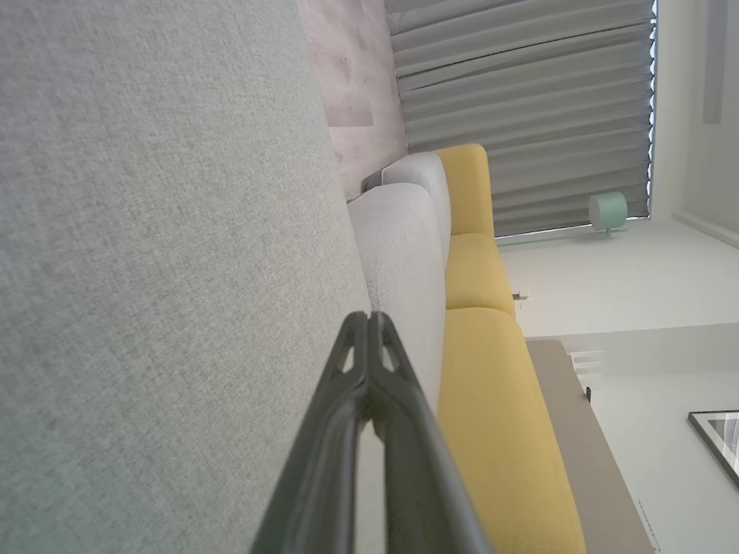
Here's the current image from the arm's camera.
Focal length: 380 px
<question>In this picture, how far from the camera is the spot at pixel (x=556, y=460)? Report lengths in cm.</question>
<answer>94.9 cm</answer>
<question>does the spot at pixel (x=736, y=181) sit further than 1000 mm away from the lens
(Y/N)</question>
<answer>Y</answer>
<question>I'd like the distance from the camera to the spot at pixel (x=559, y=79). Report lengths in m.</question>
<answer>3.145 m</answer>
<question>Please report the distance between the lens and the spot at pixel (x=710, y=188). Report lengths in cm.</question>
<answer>289.5 cm</answer>
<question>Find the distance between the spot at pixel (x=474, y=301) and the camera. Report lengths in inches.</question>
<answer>70.8 in</answer>
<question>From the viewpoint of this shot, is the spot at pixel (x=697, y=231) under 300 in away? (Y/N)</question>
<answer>Y</answer>
